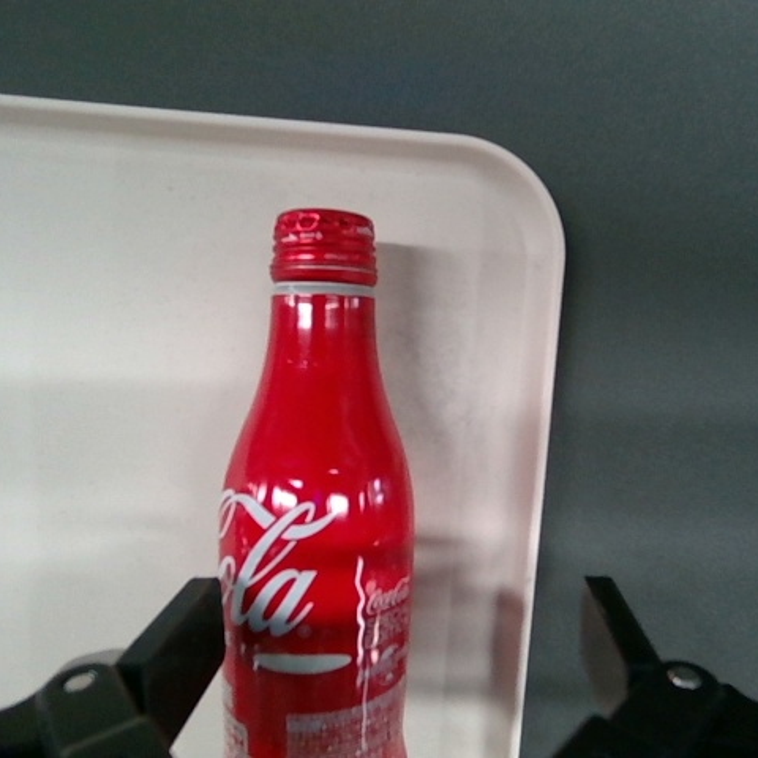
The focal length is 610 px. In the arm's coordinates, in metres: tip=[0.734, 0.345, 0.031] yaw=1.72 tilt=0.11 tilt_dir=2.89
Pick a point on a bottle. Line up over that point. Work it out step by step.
Bottle: pixel (315, 521)
Where the gripper would land: (395, 588)
Offset right in the image ≈ -0.017 m
Offset up in the image ≈ 0.022 m
Image right, in the arm's axes = (cos(yaw), sin(yaw)) = (cos(1.72), sin(1.72)) = (-0.149, 0.989)
Image up, in the arm's axes = (-sin(yaw), cos(yaw)) = (-0.989, -0.149)
Move = offset right × image right + offset up × image up = -0.017 × (-0.149, 0.989) + 0.022 × (-0.989, -0.149) = (-0.019, -0.020) m
New position = tip + move = (0.734, 0.345) + (-0.019, -0.020) = (0.715, 0.325) m
Distance to move = √((-0.019)² + (-0.020)²) = 0.028 m
Already lined up (within 0.02 m)? 0.028 ≥ 0.02, so no
